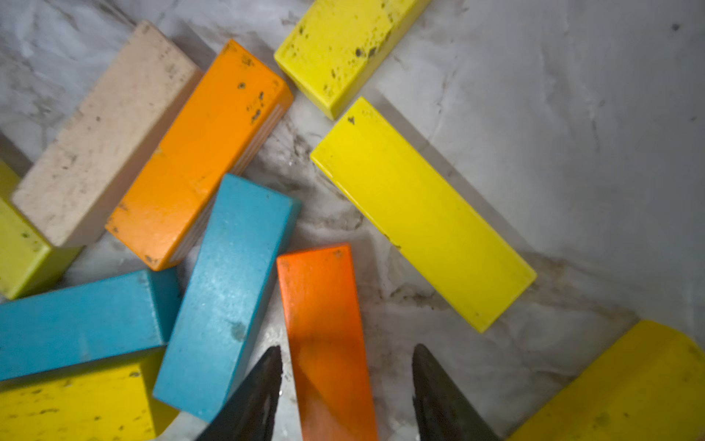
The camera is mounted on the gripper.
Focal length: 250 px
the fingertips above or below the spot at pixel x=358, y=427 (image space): above
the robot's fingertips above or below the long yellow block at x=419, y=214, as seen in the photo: below
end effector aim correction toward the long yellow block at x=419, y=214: 1.0 inches right; 1.9 inches up
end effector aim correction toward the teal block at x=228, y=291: 1.8 inches left; 0.9 inches up
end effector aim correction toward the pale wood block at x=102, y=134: 3.8 inches left; 2.8 inches up
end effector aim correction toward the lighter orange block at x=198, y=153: 2.3 inches left; 2.6 inches up
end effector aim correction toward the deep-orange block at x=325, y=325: 0.4 inches left; 0.6 inches up
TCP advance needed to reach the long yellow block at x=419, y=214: 0.8 inches
